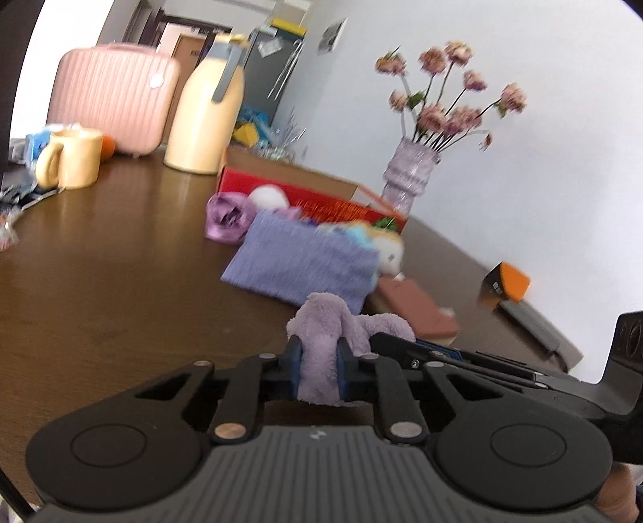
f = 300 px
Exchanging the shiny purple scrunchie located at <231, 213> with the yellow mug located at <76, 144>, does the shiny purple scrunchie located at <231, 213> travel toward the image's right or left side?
Left

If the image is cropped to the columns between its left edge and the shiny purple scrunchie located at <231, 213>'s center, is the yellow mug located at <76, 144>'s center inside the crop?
Yes

